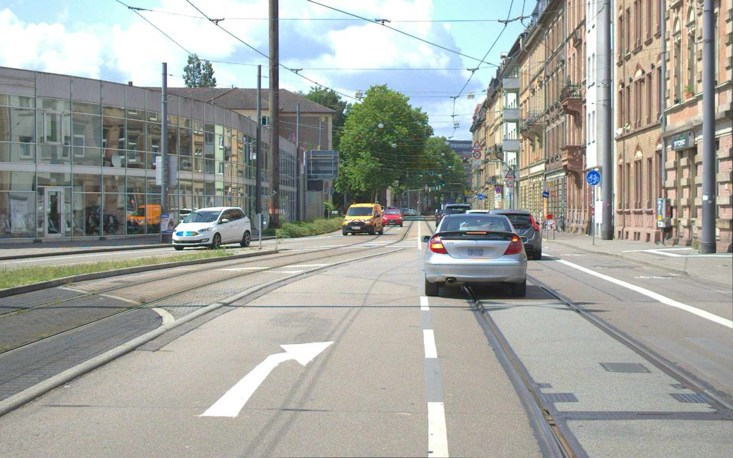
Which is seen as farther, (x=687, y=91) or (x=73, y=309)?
(x=687, y=91)

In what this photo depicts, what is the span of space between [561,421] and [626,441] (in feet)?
3.04

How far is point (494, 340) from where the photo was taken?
15.5m

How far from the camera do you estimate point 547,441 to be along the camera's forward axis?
888 centimetres

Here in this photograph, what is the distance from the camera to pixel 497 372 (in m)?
12.6

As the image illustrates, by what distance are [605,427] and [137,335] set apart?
7.62 metres

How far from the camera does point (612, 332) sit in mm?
16599

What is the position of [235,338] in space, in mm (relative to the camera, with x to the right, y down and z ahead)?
(-1495, 1320, 15243)

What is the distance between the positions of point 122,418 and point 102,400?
37.5 inches

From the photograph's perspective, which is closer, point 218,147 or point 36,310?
point 36,310

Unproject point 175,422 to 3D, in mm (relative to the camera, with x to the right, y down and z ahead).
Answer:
(-1355, 1416, 9397)

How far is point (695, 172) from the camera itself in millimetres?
45985

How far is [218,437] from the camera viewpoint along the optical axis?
29.1 ft

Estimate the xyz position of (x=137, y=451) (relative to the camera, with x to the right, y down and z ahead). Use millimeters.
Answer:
(-1437, 1431, 8291)

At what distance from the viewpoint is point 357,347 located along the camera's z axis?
571 inches

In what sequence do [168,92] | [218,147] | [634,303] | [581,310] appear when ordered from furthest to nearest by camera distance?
1. [218,147]
2. [168,92]
3. [634,303]
4. [581,310]

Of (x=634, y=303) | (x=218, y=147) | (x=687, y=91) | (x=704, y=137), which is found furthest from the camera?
(x=218, y=147)

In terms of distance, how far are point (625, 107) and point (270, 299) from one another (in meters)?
41.5

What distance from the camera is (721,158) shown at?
36734 mm

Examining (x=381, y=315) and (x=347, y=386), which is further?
(x=381, y=315)

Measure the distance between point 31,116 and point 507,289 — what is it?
139 feet

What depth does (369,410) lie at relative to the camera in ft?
32.9

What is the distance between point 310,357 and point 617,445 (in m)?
5.33
